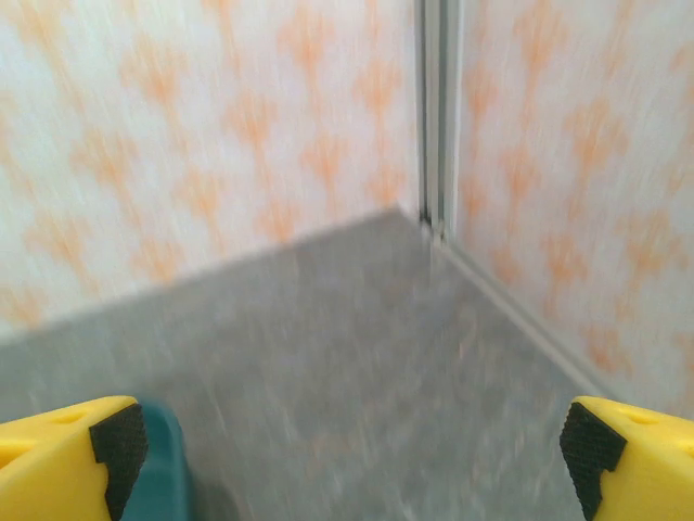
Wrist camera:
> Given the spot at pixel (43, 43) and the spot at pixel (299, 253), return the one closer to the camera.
the spot at pixel (43, 43)
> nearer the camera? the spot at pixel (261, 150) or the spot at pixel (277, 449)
the spot at pixel (277, 449)
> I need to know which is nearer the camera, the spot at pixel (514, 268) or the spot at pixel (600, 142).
the spot at pixel (600, 142)
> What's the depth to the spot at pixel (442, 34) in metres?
0.423 meters
